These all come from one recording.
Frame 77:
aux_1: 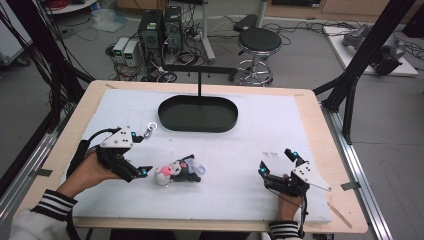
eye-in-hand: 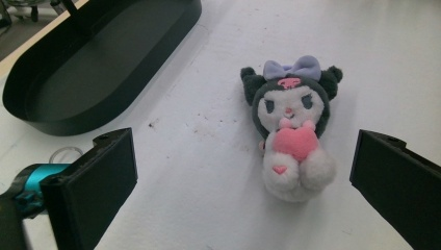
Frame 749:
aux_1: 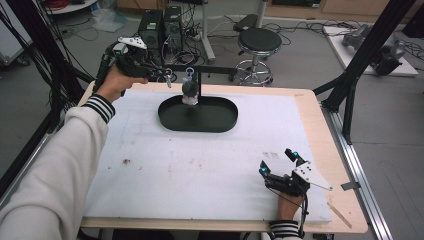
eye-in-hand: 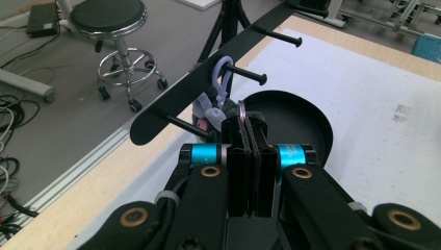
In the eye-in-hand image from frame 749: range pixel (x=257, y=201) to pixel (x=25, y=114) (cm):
152
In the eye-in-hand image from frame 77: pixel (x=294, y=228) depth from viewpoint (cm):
17
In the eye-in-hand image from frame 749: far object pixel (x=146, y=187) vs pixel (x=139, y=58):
pixel (x=139, y=58)
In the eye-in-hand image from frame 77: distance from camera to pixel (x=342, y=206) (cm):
18
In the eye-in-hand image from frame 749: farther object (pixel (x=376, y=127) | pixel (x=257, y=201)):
pixel (x=376, y=127)
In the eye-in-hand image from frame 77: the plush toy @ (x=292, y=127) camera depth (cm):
17
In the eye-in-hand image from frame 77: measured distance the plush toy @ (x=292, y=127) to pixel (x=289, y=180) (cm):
4
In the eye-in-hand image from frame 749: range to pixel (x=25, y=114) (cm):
119
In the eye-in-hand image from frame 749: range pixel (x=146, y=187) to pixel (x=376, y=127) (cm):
38
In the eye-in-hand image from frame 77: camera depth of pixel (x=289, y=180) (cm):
14
